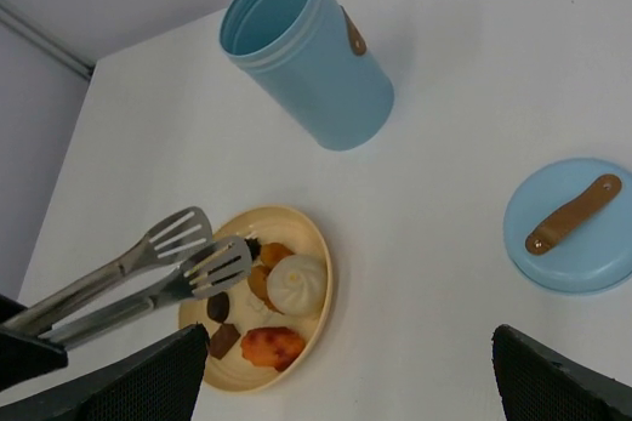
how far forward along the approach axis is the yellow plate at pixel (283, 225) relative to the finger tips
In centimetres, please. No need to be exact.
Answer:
Along the tool axis, the yellow plate at pixel (283, 225) sits beyond the tool tip by 28 centimetres.
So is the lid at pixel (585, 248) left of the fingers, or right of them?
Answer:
The lid at pixel (585, 248) lies to the gripper's right.
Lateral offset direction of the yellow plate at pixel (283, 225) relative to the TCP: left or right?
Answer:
The lateral correction needed for the yellow plate at pixel (283, 225) is to the left.
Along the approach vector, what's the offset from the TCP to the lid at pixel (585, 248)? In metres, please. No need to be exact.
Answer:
In the gripper's forward direction, the gap from the tips to the lid at pixel (585, 248) measures 0.15 metres.
